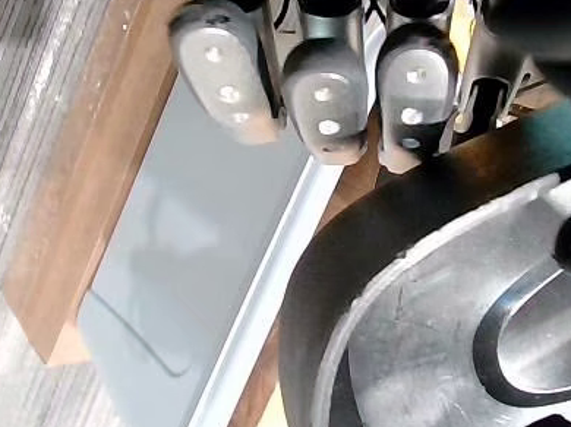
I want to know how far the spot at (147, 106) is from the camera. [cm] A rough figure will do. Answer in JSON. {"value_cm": 55}
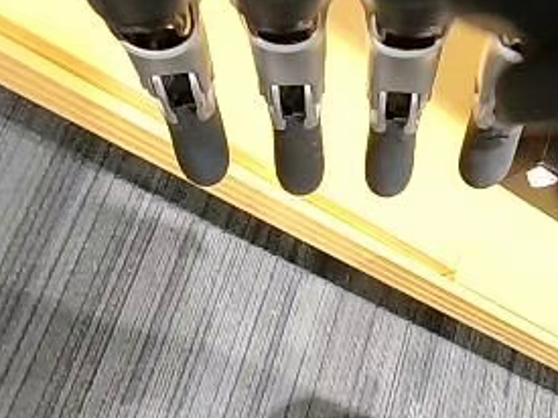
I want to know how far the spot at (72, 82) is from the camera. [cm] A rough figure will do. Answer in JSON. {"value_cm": 38}
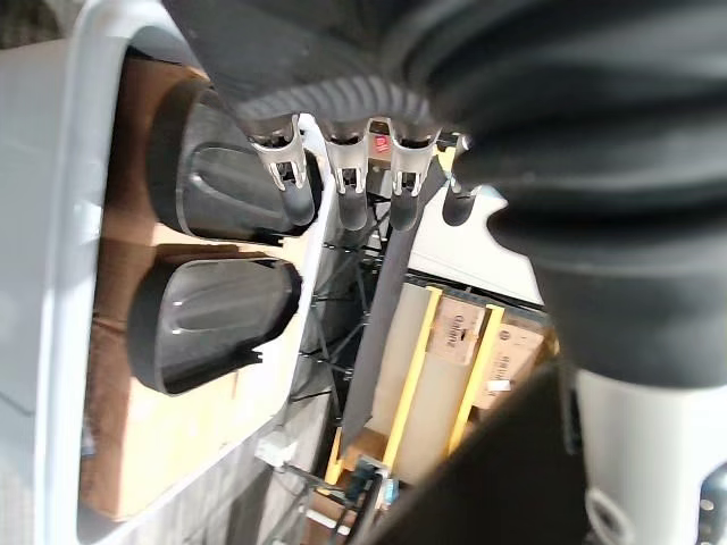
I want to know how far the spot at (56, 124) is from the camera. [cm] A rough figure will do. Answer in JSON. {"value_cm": 23}
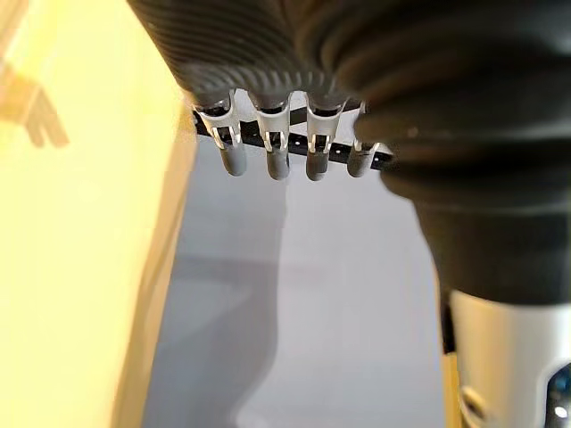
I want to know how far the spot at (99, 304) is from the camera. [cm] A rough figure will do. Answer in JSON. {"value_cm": 23}
